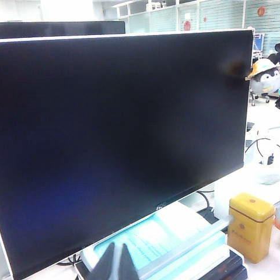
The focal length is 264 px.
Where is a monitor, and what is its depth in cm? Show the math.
Pixel: (104, 140)
Endpoints: (101, 37), (109, 234)
Size in pixels = √((109 - 101)² + (234 - 37)²) = 197 px
Real size ≈ 30.7 cm
Distance from the camera = focal length × real size / size in pixels = 264 × 30.7 / 197 = 41.1 cm
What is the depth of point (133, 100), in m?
0.397
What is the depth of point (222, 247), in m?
0.542
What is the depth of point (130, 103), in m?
0.396
